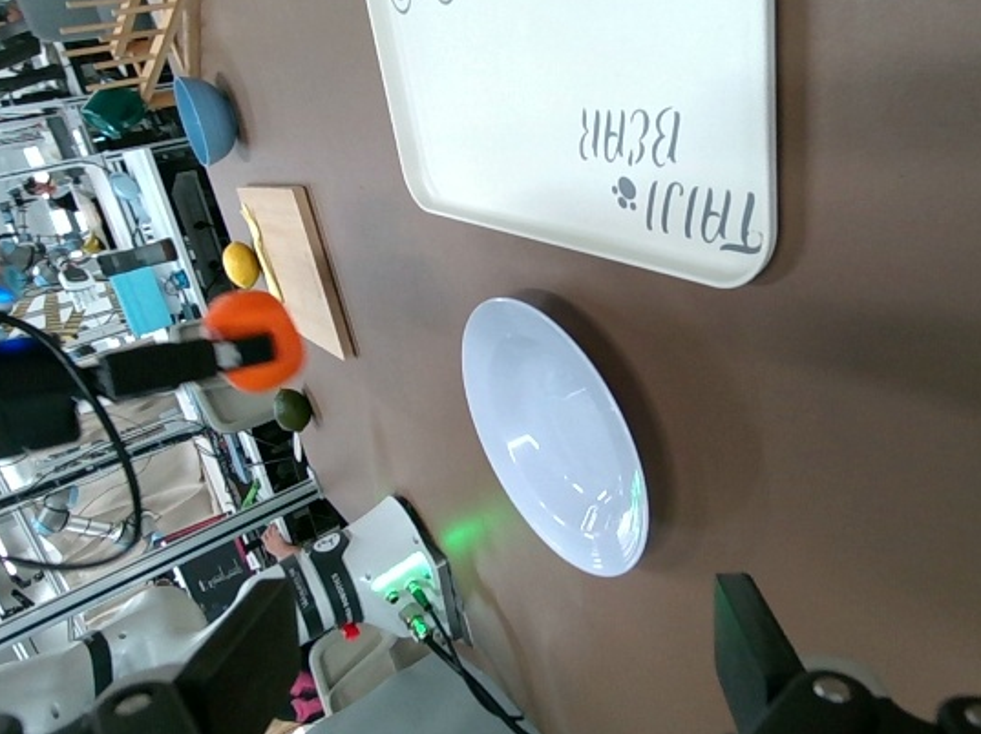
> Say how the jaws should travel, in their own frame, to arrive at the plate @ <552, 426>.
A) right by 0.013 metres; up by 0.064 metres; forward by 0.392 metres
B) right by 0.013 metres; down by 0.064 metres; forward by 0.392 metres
B) right by 0.013 metres; down by 0.064 metres; forward by 0.392 metres
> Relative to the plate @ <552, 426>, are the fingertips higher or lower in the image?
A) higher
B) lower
B) lower
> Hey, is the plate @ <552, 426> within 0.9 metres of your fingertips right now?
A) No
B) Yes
B) Yes
